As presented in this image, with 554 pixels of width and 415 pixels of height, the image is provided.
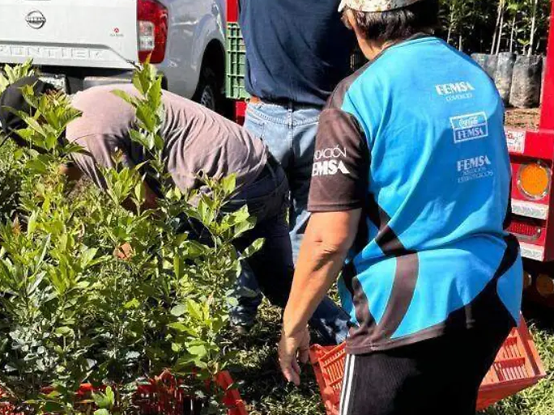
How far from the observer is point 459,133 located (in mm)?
1995

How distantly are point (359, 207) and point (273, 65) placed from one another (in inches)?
73.3

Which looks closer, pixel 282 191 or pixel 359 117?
pixel 359 117

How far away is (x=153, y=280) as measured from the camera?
7.68 ft

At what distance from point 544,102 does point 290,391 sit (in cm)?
164

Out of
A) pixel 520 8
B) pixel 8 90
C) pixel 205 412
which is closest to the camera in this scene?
pixel 205 412

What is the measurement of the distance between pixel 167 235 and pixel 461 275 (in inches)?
33.6

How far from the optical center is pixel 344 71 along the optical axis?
3.81 m

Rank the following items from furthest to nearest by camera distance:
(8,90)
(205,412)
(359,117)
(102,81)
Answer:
(102,81) > (8,90) > (205,412) > (359,117)

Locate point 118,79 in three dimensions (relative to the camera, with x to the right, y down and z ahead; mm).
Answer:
(-1280, -1034, 6826)

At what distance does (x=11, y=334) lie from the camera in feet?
6.97

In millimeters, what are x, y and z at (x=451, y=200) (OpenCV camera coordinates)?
(411, -17, 2014)

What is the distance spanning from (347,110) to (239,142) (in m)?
1.25

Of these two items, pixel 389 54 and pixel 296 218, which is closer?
pixel 389 54

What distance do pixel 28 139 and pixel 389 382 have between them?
1223mm

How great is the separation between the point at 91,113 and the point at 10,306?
1.03 metres

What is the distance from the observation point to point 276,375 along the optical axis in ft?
12.8

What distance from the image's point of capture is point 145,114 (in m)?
2.35

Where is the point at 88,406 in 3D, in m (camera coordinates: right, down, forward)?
(-0.51, 0.54, 2.28)

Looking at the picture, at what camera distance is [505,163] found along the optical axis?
2.15 metres

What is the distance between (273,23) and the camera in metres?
3.71

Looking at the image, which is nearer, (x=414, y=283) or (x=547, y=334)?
(x=414, y=283)

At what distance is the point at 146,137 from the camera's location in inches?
95.7
